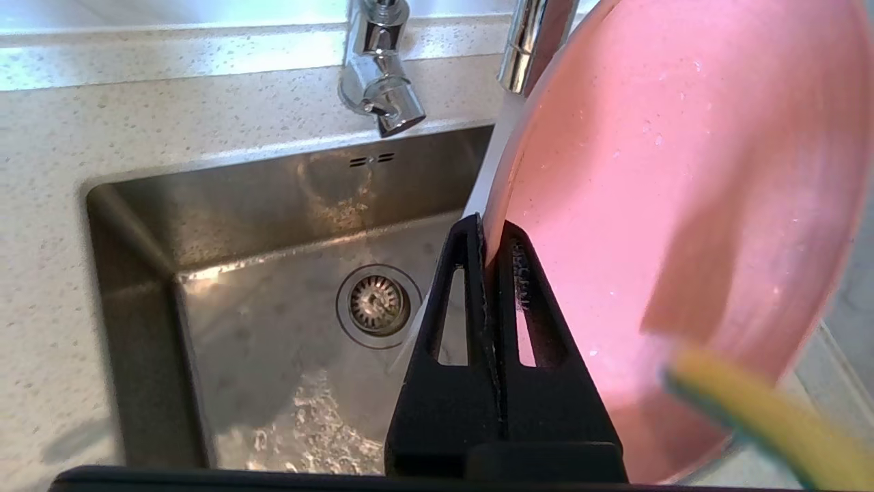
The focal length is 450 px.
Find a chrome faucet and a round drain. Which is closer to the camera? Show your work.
Chrome faucet: at (377, 94), depth ≈ 39.1 cm
Round drain: at (377, 296), depth ≈ 62.0 cm
Depths: 39.1 < 62.0
Closer to the camera: chrome faucet
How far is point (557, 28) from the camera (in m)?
0.19
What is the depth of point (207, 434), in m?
0.49
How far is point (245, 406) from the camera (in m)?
0.52
